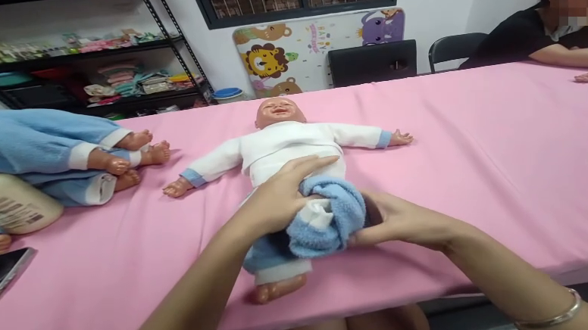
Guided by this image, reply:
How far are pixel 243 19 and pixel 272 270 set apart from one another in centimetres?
228.3

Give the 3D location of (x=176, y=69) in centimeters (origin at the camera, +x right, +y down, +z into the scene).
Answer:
(-106.8, -115.8, 214.3)

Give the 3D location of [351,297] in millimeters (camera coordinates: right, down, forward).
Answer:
(64, 186, 293)

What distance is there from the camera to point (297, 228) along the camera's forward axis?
0.238m

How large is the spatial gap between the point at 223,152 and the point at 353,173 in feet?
0.844

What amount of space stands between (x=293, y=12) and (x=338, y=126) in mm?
1974

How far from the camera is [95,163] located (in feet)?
1.540

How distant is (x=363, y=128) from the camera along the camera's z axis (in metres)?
0.475

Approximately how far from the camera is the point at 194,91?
2056 millimetres

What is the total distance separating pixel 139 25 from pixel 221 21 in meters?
0.668

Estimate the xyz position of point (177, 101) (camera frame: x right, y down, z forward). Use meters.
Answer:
(-1.045, -0.779, 2.196)

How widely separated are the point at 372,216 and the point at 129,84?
8.609ft

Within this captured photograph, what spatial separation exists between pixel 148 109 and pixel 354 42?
2108 millimetres

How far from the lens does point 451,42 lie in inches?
45.56

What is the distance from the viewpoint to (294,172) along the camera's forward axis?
27.5 centimetres

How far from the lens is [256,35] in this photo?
1.803m

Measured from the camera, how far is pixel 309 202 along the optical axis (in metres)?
0.234

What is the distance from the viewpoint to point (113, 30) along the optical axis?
187.1 centimetres
